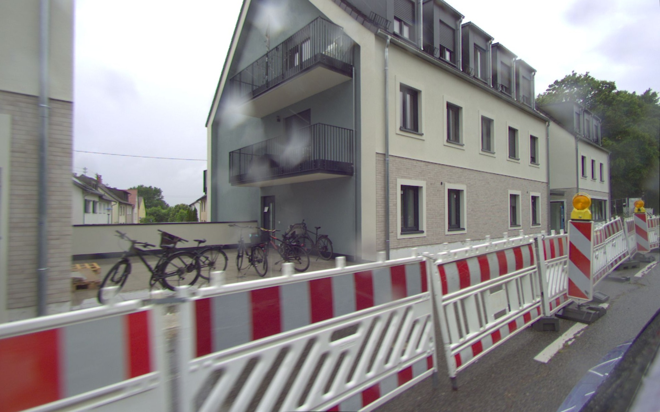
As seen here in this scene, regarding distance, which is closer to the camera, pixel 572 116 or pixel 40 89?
pixel 40 89

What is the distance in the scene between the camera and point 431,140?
35.1ft

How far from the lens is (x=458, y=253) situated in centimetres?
1156

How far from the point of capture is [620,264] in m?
7.51

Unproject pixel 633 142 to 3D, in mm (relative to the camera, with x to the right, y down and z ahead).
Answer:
(28326, -5295, 31368)

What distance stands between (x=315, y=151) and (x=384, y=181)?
330cm

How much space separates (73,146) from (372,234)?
6617 mm

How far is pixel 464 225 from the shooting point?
12.0 m

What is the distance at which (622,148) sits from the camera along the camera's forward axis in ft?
105

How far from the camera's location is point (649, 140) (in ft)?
100

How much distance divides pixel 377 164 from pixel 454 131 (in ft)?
15.6

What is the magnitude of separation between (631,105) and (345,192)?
39.3 metres

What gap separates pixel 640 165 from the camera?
30.3 meters

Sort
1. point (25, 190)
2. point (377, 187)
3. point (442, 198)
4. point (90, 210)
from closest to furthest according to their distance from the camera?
point (25, 190)
point (377, 187)
point (442, 198)
point (90, 210)

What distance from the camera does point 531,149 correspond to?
16067mm

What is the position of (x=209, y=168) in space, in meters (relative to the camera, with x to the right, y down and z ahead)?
(-6.13, -1.74, 18.05)

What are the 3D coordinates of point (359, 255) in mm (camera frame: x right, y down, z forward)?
(993, 1516, 9960)

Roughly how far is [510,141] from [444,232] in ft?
20.7

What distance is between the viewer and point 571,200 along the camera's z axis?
21.3m

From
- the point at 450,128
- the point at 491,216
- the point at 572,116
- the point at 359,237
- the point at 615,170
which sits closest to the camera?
the point at 359,237

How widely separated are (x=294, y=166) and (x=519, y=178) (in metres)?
10.6

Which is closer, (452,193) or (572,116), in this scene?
(452,193)

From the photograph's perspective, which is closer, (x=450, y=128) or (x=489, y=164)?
(x=450, y=128)
